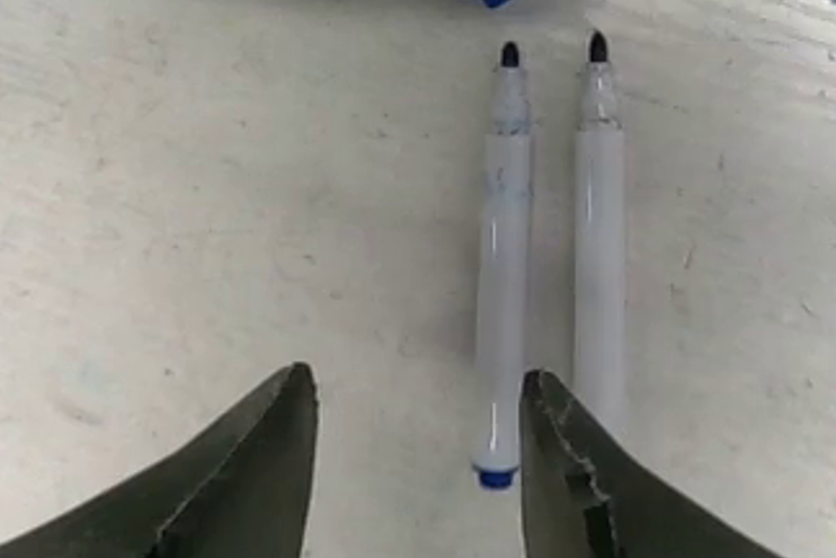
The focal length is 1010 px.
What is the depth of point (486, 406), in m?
0.209
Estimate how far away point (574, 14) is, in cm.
18.9
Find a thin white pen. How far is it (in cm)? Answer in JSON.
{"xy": [504, 218], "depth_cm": 19.9}
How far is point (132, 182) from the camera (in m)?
0.217
